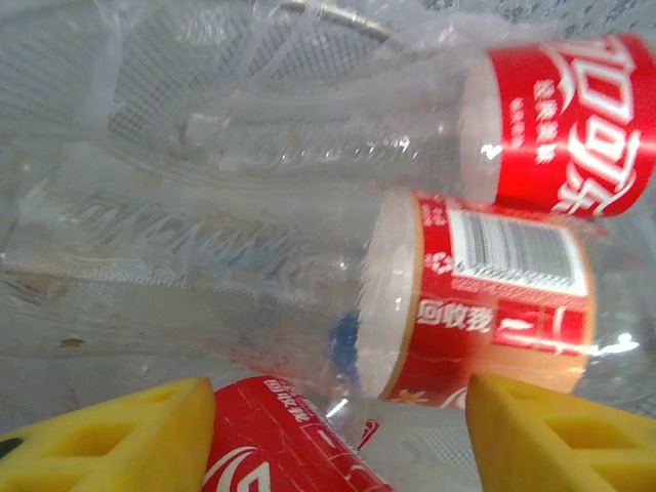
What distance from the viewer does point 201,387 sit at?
0.086 meters

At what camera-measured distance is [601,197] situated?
0.127 m

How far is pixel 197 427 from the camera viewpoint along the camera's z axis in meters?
0.084

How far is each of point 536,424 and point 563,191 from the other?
8.6 centimetres

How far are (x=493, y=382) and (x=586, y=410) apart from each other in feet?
0.055

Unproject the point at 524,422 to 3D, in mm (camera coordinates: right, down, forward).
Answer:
(32, 30, 67)

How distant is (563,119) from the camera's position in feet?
0.376

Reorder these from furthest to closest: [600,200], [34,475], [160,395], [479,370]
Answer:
[600,200] → [479,370] → [160,395] → [34,475]

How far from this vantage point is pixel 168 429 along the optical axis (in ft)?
0.233

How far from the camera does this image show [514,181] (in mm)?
126

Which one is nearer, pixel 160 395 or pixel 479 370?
pixel 160 395

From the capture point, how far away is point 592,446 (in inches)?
2.76

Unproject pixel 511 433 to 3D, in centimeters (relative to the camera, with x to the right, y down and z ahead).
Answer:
(3.2, 3.3, 7.0)

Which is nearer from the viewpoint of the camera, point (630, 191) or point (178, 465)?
point (178, 465)

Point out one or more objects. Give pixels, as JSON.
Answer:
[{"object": "red-labelled bottle", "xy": [257, 436]}]

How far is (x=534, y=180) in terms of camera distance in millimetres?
125

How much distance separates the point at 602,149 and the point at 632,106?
0.043 ft

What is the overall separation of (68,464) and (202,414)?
3.1 cm
